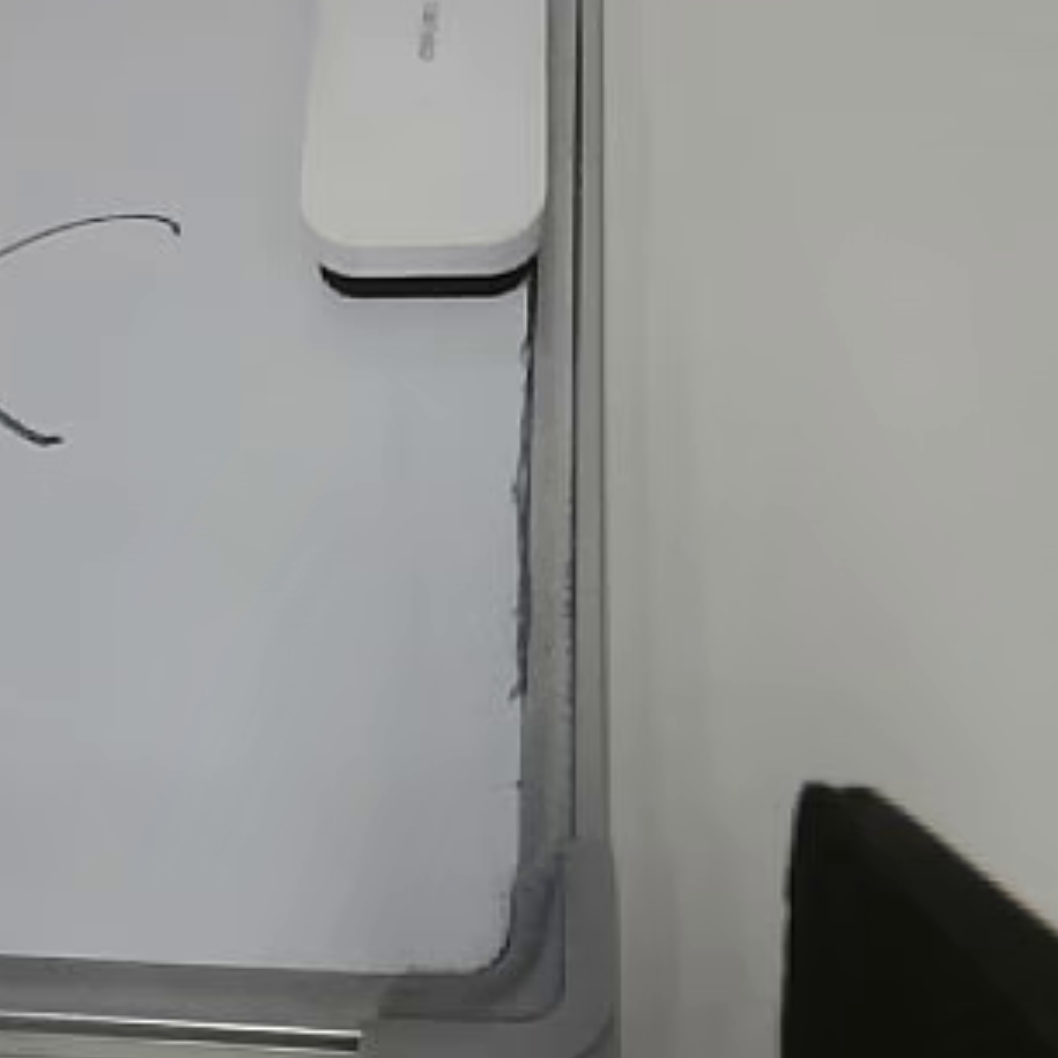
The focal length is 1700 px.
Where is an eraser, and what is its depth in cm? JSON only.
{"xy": [428, 102], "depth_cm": 45.9}
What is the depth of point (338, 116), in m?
0.457
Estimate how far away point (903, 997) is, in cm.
9.8
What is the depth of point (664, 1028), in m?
0.329
